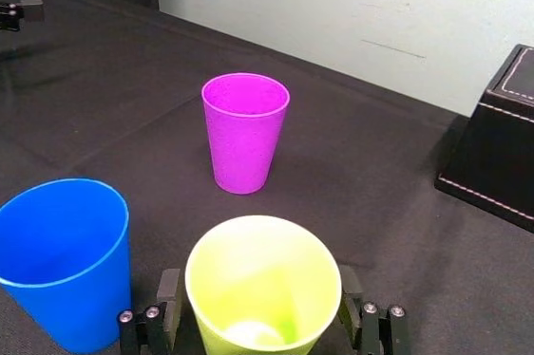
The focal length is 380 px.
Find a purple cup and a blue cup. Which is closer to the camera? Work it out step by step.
Purple cup: at (244, 130), depth ≈ 25.6 cm
Blue cup: at (60, 259), depth ≈ 21.7 cm
Compare the depths: 21.7 < 25.6
Closer: blue cup
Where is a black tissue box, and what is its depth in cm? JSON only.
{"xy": [496, 145], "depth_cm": 27.2}
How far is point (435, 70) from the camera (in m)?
0.649
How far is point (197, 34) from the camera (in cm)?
57.3
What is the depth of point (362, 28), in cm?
70.0
